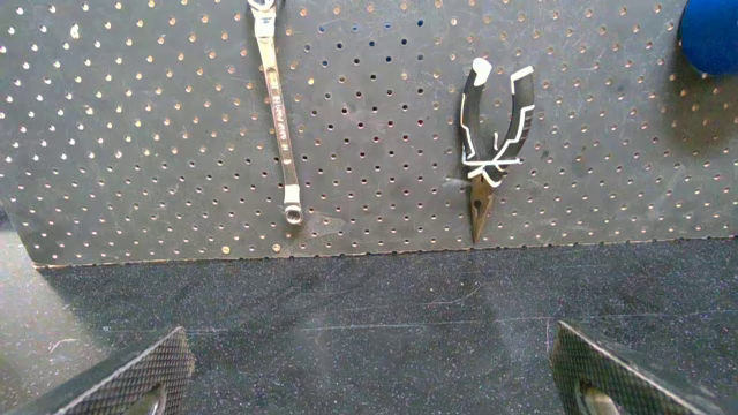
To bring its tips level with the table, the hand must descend 152 millimetres.
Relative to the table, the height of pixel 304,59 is 190 millimetres.
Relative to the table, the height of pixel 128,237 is 32 millimetres.
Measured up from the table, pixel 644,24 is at 203 millimetres.
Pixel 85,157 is 117 millimetres above the table.
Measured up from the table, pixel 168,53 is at 200 millimetres.
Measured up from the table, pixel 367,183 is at 80 millimetres.
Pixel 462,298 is 0 millimetres above the table.
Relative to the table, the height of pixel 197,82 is 177 millimetres.
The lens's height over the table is 230 millimetres.
